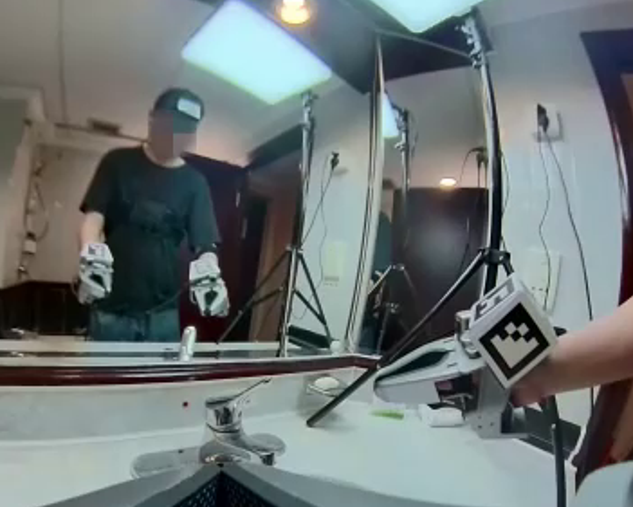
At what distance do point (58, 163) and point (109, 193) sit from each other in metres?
1.283

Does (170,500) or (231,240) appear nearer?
(170,500)

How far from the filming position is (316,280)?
1.202m

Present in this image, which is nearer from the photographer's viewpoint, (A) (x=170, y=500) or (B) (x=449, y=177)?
(A) (x=170, y=500)

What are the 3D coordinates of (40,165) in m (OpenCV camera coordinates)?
(-1.805, -0.789, 1.293)

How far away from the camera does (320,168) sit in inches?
50.92

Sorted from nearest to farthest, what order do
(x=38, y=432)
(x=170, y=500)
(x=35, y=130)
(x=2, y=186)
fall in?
(x=170, y=500) < (x=38, y=432) < (x=2, y=186) < (x=35, y=130)

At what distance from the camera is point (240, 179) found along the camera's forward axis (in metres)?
2.130

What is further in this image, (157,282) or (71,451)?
(157,282)

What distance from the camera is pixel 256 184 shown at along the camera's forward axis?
2.149 meters

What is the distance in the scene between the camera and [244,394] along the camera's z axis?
1.510ft

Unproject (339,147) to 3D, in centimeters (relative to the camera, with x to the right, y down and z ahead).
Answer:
(11.5, -46.4, 125.5)

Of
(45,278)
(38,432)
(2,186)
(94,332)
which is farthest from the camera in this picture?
(45,278)

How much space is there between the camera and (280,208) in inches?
87.25

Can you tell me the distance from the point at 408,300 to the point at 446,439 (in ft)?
1.676

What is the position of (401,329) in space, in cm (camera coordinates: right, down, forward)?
(32.2, 26.4, 101.8)

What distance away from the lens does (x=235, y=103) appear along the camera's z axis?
1.656 metres

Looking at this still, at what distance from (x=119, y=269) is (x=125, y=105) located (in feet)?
4.308

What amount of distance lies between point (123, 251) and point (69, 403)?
73.1 centimetres

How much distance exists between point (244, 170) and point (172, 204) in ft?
4.179

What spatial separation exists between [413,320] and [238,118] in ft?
5.239

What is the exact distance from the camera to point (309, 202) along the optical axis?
1.298 meters

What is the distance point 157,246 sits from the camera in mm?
921
